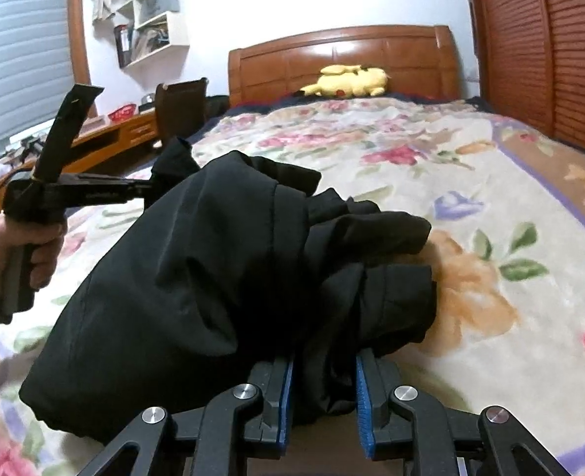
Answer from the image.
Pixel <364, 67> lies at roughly 1.50 m from the camera.
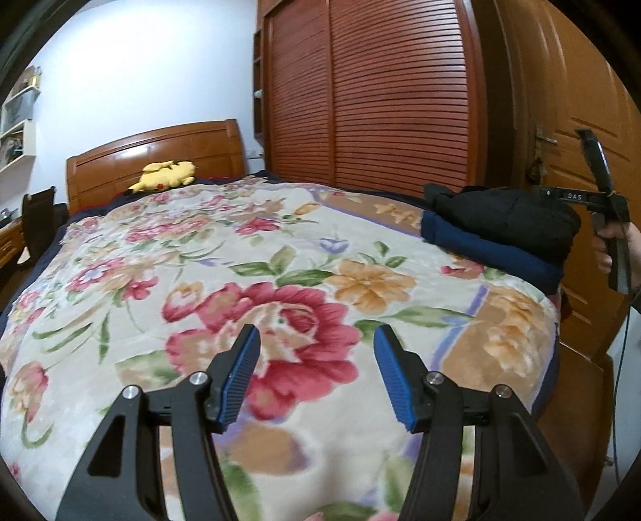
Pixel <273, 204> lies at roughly 0.88 m from the camera.
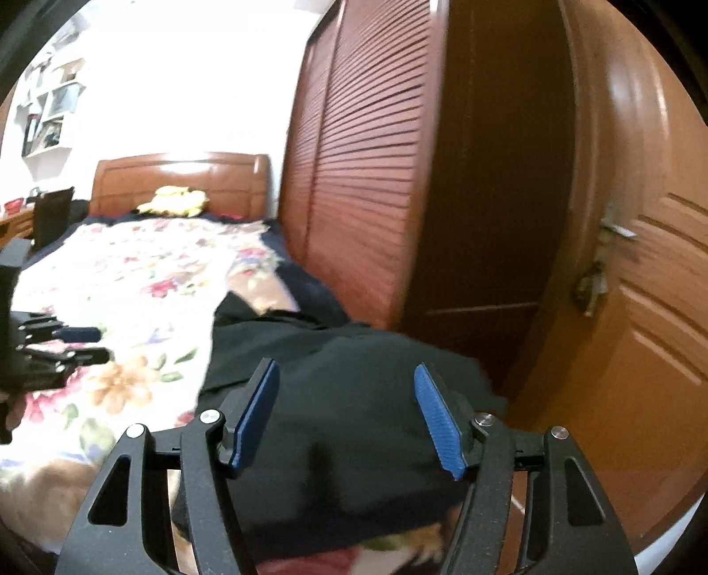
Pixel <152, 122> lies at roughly 1.36 m from the camera.
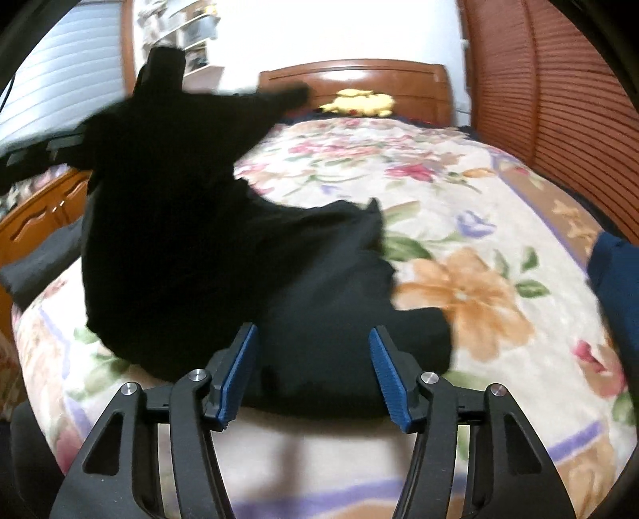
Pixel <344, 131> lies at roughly 1.21 m from the camera.
